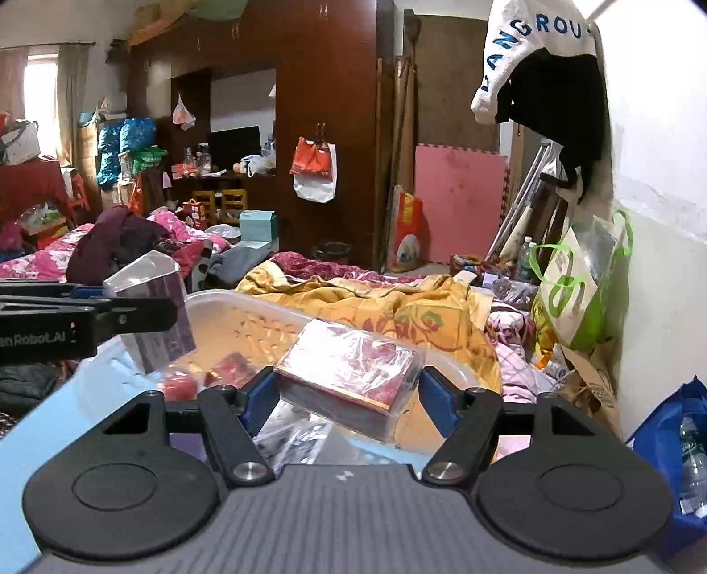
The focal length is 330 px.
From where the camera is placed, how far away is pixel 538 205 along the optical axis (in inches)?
56.11

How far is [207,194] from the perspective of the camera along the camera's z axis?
8.727 feet

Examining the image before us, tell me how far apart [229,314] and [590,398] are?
734 millimetres

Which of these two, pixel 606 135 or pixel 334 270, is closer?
pixel 606 135

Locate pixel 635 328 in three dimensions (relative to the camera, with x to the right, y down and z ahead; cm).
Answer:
(70.7, 9.9, 60.4)

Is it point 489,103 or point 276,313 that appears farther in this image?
point 489,103

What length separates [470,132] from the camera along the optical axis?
2.39 m

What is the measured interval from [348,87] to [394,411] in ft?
7.89

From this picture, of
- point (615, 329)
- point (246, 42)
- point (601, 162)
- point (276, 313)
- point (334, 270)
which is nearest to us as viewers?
point (276, 313)

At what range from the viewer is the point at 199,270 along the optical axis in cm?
108.7

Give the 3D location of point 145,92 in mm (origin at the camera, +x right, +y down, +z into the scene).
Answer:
(-2120, -2013, 2484)

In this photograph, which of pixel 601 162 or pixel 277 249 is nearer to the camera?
pixel 601 162

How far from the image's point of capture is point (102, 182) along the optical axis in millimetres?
2484

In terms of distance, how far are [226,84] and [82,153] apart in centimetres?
175.5

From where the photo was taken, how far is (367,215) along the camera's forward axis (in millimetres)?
2374

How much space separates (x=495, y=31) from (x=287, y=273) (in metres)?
1.16

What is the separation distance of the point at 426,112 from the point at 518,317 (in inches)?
84.86

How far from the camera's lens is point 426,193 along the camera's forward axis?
8.459ft

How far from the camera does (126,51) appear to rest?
7.688 ft

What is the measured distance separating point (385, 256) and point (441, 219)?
566 millimetres

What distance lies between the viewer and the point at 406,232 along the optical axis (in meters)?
2.51

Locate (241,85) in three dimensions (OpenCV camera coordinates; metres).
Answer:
(-1.077, -1.966, 2.670)

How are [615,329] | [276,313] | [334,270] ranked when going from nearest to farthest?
[276,313] < [615,329] < [334,270]
